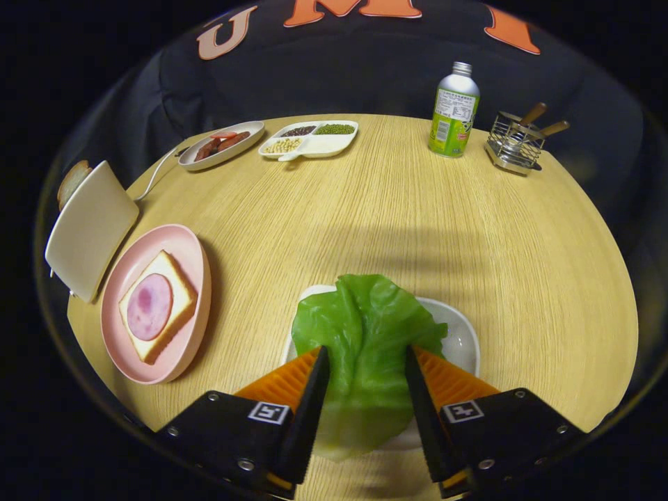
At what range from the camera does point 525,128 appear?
0.20m

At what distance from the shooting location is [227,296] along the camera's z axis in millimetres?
202

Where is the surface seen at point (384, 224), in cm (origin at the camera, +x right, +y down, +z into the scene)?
(5.0, -3.1, 22.5)

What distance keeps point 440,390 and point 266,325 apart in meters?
0.15

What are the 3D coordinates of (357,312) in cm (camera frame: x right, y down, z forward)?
(1.4, 4.7, 14.4)

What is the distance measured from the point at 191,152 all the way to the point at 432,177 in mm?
538

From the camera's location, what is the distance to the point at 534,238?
0.18 meters

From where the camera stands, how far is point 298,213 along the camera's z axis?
0.832 feet

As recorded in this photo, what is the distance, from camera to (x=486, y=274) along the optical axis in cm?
17.2

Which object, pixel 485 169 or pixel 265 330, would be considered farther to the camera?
pixel 485 169

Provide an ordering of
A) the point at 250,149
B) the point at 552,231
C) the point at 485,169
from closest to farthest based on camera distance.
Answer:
1. the point at 552,231
2. the point at 485,169
3. the point at 250,149

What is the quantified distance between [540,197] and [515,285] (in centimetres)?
19.1

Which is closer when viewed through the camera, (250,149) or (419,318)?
(419,318)

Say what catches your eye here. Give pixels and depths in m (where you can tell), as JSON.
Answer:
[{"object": "wire holder", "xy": [515, 142]}, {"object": "cream toaster", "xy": [90, 229]}, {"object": "round wooden table", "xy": [403, 223], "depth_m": 0.222}, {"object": "green-labelled bottle", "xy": [454, 111], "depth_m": 0.219}, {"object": "small white tray", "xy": [460, 342], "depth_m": 0.137}, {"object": "pink plate", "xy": [188, 245], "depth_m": 0.222}]

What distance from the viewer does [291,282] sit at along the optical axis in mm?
202

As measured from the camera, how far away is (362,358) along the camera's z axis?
128 mm

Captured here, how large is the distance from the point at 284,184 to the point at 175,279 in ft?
0.63

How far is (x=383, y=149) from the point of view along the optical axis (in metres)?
0.32
